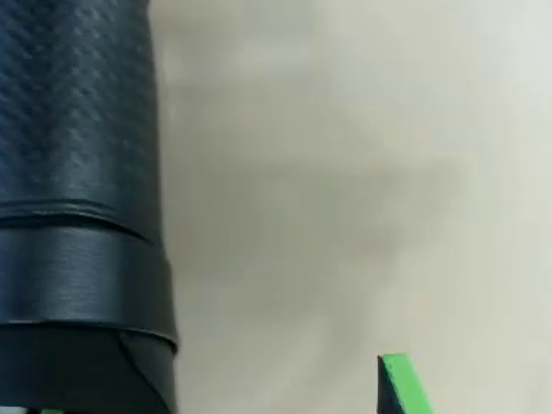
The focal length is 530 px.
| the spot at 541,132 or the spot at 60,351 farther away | the spot at 541,132 |
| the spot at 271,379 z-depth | 23 centimetres |
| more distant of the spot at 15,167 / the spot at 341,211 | the spot at 341,211 |
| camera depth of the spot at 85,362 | 10 centimetres |
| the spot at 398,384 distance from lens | 12 centimetres |
